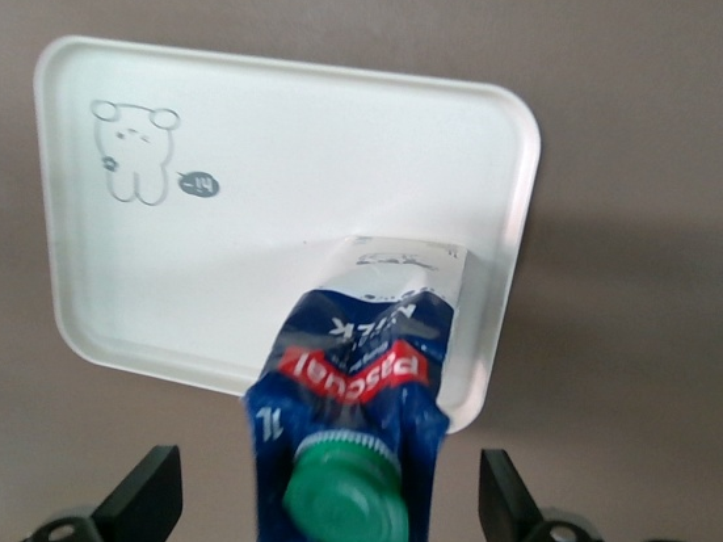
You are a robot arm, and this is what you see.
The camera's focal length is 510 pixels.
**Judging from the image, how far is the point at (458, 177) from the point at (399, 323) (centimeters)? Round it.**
15 cm

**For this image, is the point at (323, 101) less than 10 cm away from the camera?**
no

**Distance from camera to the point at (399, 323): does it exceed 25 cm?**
no

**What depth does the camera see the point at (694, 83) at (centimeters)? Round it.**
26 cm

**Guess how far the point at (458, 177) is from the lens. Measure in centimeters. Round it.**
30 cm

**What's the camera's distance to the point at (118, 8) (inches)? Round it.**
12 in

